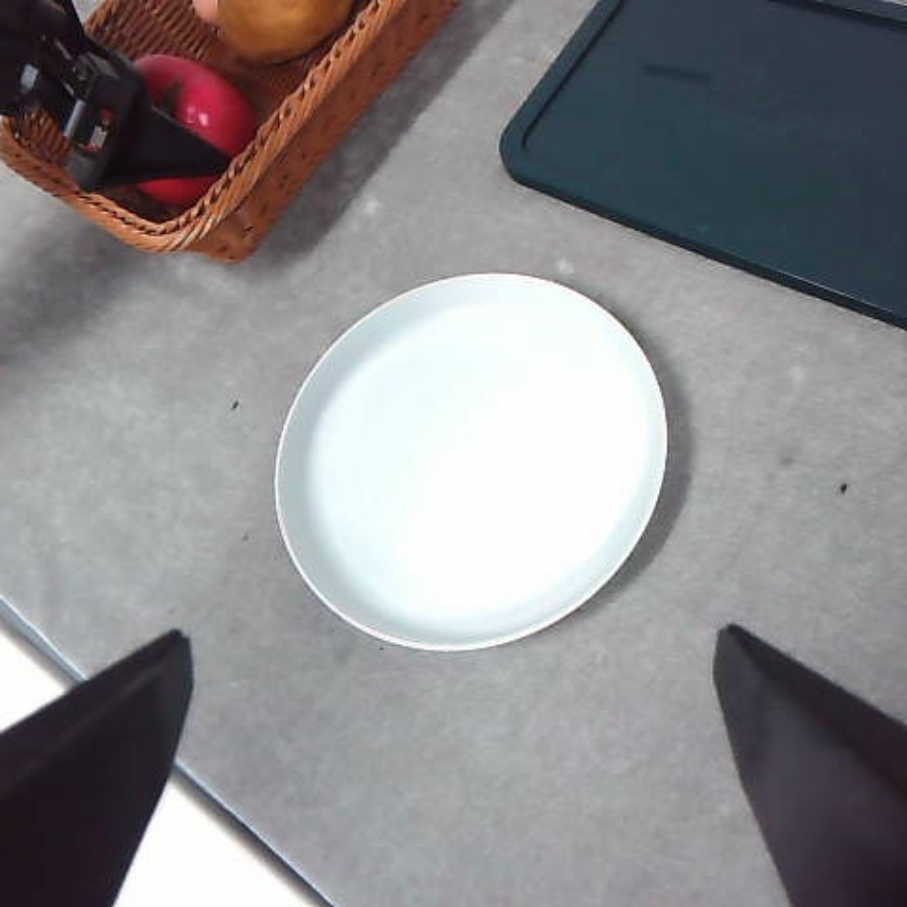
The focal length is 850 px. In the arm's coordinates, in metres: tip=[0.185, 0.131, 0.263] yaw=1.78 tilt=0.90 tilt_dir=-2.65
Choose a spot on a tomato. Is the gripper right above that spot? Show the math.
Tomato: at (205, 104)
Going straight down, the gripper lands at: (657, 809)
Gap right in the picture: about -0.191 m
Gap up in the picture: about 0.343 m
Picture right, in the arm's axes = (cos(yaw), sin(yaw)) = (cos(1.78), sin(1.78)) = (-0.208, 0.978)
Picture up, in the arm's axes = (-sin(yaw), cos(yaw)) = (-0.978, -0.208)
Move = gap right * picture right + gap up * picture up = -0.191 * (-0.208, 0.978) + 0.343 * (-0.978, -0.208) = (-0.296, -0.258) m
Goal = tip + move = (0.185, 0.131) + (-0.296, -0.258) = (-0.111, -0.127) m
Distance to move = sqrt((-0.296)^2 + (-0.258)^2) = 0.393 m
Lined up (within 0.02 m)? 0.393 >= 0.02, so no
